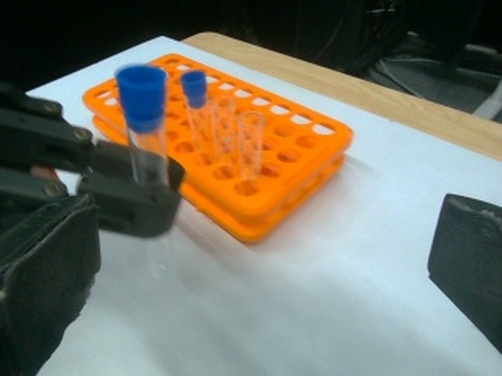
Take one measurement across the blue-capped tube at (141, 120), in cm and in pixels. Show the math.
True size ≈ 4.4 cm
Edges: (140, 66), (144, 183)
Apparent size = √((144 − 140)² + (183 − 66)²) = 117 px
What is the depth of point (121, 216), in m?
0.132
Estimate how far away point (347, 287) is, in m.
0.227
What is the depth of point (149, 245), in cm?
26.3
